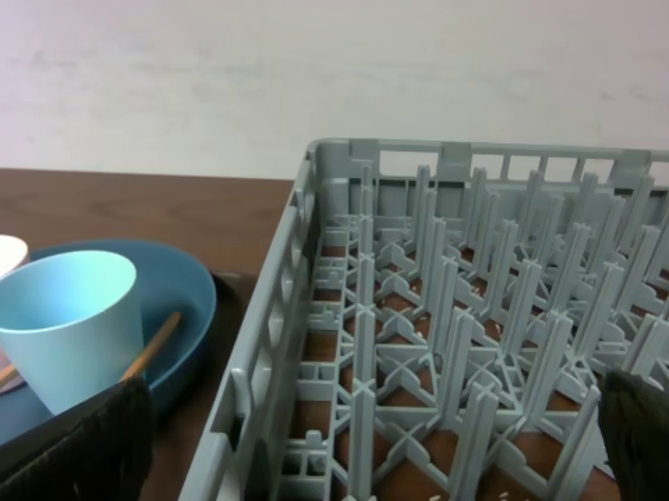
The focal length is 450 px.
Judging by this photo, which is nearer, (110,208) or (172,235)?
(172,235)

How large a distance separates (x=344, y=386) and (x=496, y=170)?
0.35 m

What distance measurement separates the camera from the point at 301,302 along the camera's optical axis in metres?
0.34

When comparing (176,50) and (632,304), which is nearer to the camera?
(632,304)

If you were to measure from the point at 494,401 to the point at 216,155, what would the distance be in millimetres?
516

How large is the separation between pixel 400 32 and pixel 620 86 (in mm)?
276

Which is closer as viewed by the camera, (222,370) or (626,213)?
(222,370)

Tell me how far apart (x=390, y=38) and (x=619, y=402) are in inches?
20.60

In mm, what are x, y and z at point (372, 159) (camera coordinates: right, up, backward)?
(40, 94, -464)

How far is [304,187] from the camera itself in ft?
1.19

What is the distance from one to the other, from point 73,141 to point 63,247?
1.040 ft

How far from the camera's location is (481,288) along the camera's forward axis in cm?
41.3

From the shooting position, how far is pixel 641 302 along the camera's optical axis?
0.37 m

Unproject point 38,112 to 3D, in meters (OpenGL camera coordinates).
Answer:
(-0.384, 0.181, -0.612)

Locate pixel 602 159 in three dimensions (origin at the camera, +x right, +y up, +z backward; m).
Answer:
(0.270, 0.092, -0.434)

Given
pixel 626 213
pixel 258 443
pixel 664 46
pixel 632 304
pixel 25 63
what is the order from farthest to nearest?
1. pixel 25 63
2. pixel 664 46
3. pixel 626 213
4. pixel 632 304
5. pixel 258 443

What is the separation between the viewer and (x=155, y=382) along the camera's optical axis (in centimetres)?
25.9

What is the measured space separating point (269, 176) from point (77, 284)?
1.185ft

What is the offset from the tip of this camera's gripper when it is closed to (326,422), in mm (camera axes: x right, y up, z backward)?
(-11, -72, -187)

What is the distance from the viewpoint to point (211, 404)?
1.002 ft

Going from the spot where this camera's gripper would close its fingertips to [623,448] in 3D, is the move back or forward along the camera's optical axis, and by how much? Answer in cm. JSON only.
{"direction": "back", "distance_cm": 1.7}

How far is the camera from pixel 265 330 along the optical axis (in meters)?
0.23

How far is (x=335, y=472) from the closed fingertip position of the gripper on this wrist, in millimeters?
171

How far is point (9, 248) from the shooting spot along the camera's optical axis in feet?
1.00

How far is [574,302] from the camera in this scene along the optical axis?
36.7 cm

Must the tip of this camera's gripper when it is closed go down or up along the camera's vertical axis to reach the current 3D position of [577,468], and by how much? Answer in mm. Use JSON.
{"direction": "down", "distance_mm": 74}

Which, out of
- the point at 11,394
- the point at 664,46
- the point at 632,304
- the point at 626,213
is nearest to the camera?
the point at 11,394
